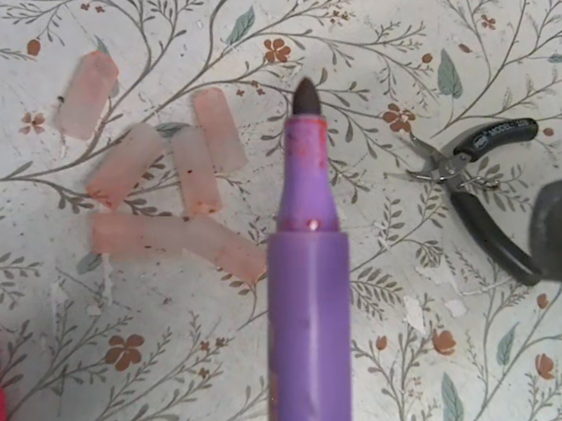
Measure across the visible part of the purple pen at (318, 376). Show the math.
Physical size ≈ 1.3 cm
Edge pixels: (269, 377), (351, 376)
Size in pixels = sqrt((351 - 269)^2 + (377 - 376)^2) = 82 px
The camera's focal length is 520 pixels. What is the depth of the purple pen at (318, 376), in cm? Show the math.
Depth = focal length * physical size / size in pixels = 520 * 1.3 / 82 = 8.2 cm
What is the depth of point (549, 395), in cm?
25.0
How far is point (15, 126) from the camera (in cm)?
21.9
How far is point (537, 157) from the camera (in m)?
0.306
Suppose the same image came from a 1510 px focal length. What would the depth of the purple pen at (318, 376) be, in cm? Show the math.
Depth = focal length * physical size / size in pixels = 1510 * 1.3 / 82 = 23.9 cm
